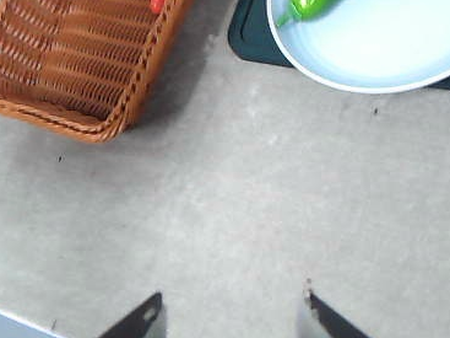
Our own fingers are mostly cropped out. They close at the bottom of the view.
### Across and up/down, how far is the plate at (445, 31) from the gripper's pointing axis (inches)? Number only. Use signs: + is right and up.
[6.5, 1.5]

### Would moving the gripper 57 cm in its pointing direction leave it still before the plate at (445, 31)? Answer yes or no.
no

